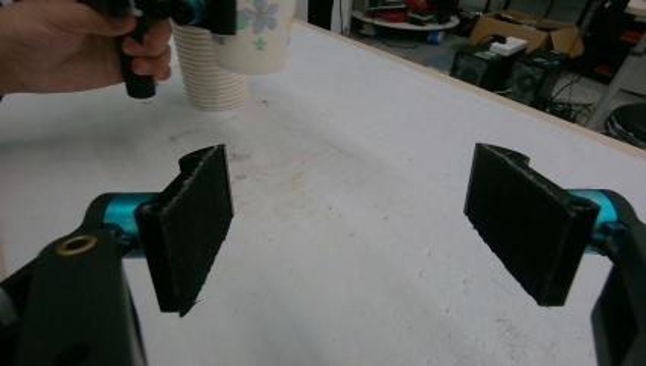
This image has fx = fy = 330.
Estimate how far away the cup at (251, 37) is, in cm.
22.4
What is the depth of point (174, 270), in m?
0.073
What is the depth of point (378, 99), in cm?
41.9
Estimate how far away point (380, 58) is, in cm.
53.3
